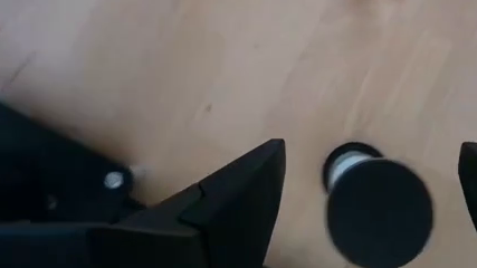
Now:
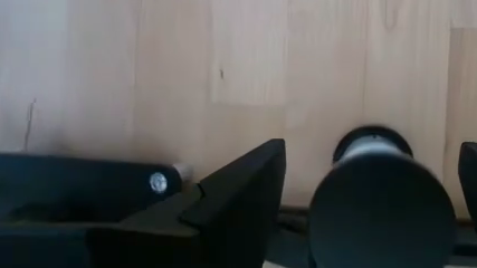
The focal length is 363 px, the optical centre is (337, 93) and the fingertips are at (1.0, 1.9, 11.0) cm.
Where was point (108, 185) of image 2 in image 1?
[66, 163]
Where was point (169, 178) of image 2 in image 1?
[125, 178]
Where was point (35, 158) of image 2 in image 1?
out of view
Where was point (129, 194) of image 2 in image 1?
[83, 183]
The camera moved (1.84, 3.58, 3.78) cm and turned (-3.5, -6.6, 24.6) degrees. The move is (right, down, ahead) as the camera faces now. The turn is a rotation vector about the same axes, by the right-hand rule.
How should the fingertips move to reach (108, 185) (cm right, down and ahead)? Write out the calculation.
In image 1: (66, 163)
Lens distortion: small
With the camera's turn undone = (66, 163) rotated by (3.5, 6.6, -24.6) degrees = (172, 226)
Disparity in x = 172 − 108 = 64 px
Pixels from centre = 172 − 337 = -165 px
Depth = (focal length × move right − pixels from centre × move ahead) ÷ disparity = (363 × 1.84 − (-165) × 3.78) ÷ 64 = (667.92 − (-623.7)) ÷ 64 = 1291.62 ÷ 64 = 20.2 cm
Right of the camera ≈ -12.9 cm
Down from the camera ≈ 5.2 cm
Offset = (right, down, depth) − fingertips = (-12.9, 5.2, 20.2) − (1.0, 1.9, 11.0) = (-13.9, 3.3, 9.2) cm
Between the fingers? no
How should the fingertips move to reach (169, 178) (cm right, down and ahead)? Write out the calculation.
In image 1: (125, 178)
Lens distortion: small
With the camera's turn undone = (125, 178) rotated by (3.5, 6.6, -24.6) degrees = (225, 218)
Disparity in x = 225 − 169 = 56 px
Pixels from centre = 225 − 337 = -112 px
Depth = (focal length × move right − pixels from centre × move ahead) ÷ disparity = (363 × 1.84 − (-112) × 3.78) ÷ 56 = (667.92 − (-423.36)) ÷ 56 = 1091.28 ÷ 56 = 19.5 cm
Right of the camera = (x − centre x) × depth ÷ focal length = (169 − 337) × 19.5 ÷ 363 = -9.0 cm
Down from the camera = (y − centre y) × depth ÷ focal length = (178 − 93) × 19.5 ÷ 363 = 4.6 cm
Offset = (right, down, depth) − fingertips = (-9.0, 4.6, 19.5) − (1.0, 1.9, 11.0) = (-10.0, 2.7, 8.5) cm
Between the fingers? no
